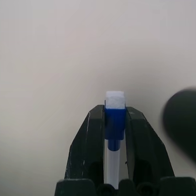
The camera is separated from the blue-white pen at 114,122 by 4.8 inches.
The distance separating point 102,64 and the blue-white pen at 114,122 is roughly 2.9 inches.
Point 18,195 appears at a camera distance of 7.4 inches.
